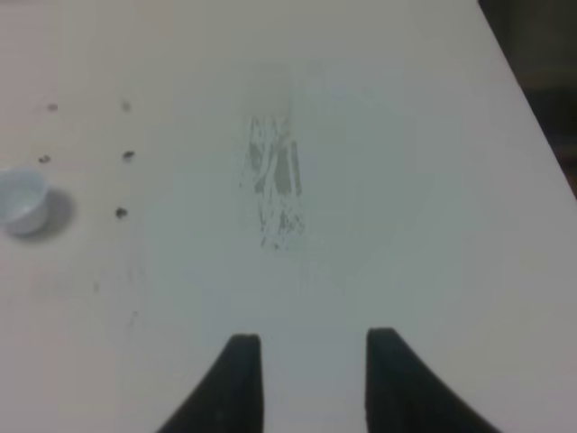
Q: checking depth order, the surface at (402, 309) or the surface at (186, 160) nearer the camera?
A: the surface at (402, 309)
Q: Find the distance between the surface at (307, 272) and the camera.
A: around 446 mm
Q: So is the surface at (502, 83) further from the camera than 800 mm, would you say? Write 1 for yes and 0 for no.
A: 0
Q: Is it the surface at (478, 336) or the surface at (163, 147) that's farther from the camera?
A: the surface at (163, 147)
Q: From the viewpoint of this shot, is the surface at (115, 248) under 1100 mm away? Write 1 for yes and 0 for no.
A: 1
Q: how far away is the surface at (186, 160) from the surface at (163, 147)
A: around 28 mm
